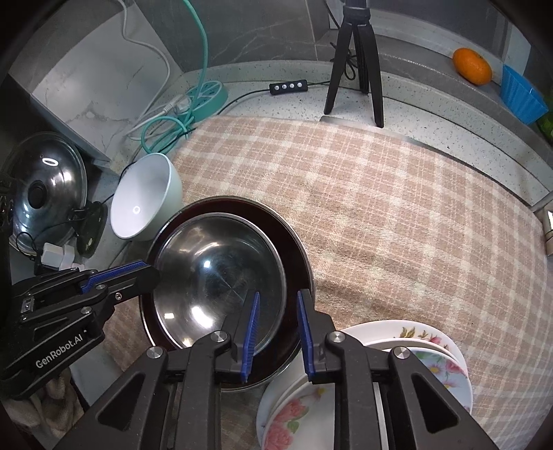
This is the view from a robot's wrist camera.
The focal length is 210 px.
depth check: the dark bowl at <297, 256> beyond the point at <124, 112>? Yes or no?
no
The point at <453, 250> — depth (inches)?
about 6.4 inches
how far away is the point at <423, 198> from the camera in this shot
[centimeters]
about 18.7 centimeters
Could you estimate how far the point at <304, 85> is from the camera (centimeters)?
about 30.6 centimeters
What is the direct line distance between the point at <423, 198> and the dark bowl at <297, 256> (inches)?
about 6.4 inches
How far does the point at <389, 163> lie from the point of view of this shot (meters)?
about 0.209 meters
